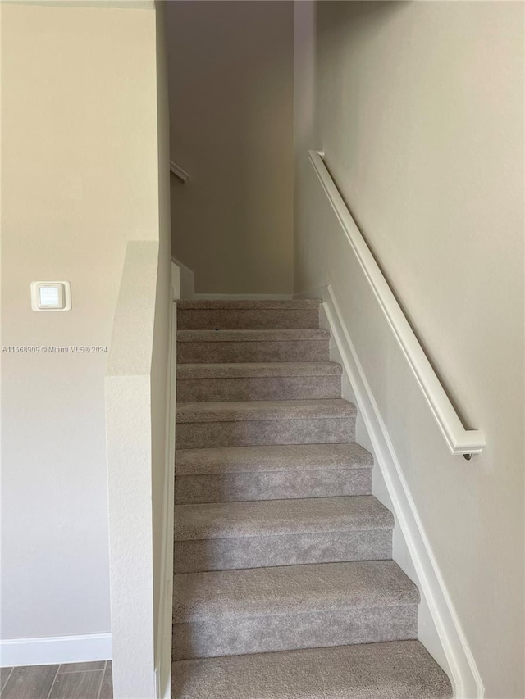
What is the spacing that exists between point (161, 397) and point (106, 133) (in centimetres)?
107

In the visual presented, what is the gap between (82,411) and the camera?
2.10 meters

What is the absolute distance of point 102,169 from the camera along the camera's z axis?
79.9 inches

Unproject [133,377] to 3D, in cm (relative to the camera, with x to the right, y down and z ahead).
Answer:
(-38, 8, 149)

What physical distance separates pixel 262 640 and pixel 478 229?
1573 mm

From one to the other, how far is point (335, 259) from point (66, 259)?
1.56m

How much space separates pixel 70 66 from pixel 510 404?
6.47 feet

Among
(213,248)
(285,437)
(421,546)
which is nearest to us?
(421,546)

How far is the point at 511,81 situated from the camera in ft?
4.46

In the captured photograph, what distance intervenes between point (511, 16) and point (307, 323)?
2.05m

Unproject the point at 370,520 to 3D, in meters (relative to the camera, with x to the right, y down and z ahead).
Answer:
(0.44, 0.71, 2.10)

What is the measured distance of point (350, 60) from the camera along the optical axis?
2750mm

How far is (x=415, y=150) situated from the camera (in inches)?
77.4

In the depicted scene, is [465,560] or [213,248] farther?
[213,248]

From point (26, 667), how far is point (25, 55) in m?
2.44

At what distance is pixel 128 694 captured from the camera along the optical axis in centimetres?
156

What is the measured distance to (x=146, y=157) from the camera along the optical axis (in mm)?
2051

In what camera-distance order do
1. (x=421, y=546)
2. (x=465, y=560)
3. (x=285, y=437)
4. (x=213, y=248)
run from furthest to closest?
(x=213, y=248), (x=285, y=437), (x=421, y=546), (x=465, y=560)

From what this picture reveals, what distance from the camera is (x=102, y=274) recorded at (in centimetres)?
206

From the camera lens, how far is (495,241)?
145cm

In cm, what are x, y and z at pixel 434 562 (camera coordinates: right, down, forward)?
(61, 76, 181)

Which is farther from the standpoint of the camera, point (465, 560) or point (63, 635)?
point (63, 635)

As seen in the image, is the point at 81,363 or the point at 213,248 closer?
the point at 81,363
